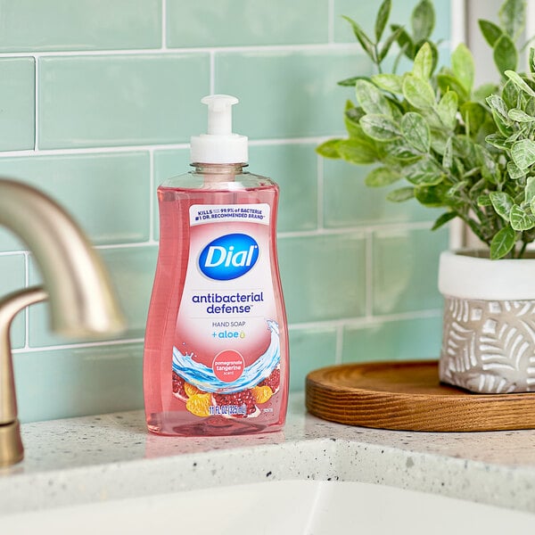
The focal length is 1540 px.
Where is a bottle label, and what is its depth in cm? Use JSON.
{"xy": [227, 314], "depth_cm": 87.1}
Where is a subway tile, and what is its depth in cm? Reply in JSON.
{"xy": [122, 100], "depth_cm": 92.5}
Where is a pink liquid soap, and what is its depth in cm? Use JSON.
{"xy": [216, 301], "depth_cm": 86.9}
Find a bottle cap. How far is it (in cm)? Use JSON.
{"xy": [219, 135], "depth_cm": 87.0}
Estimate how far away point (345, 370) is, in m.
0.99
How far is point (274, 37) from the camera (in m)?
0.97
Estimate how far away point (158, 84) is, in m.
0.93
